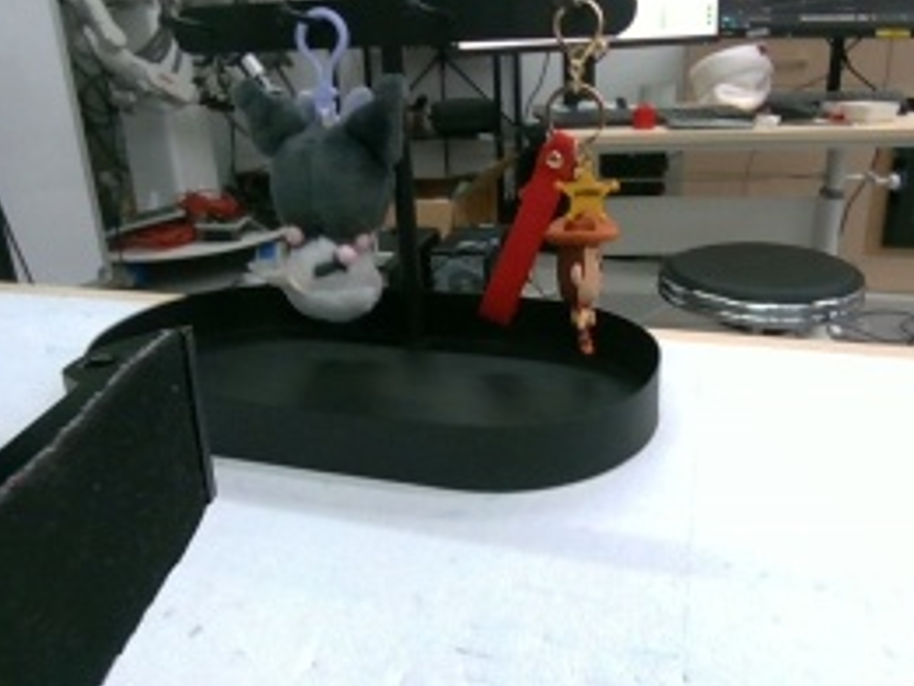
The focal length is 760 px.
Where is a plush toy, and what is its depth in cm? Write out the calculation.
Pixel: (334, 152)
Opposite edges: (321, 110), (331, 319)
Span in the image = √((331 - 321)² + (319 - 110)²) = 209 px
Actual span ≈ 10.9 cm
Depth = focal length × actual span / span in the image = 760 × 10.9 / 209 = 39.6 cm
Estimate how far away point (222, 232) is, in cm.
288.4
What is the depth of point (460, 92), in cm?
337.7
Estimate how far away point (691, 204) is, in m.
1.906
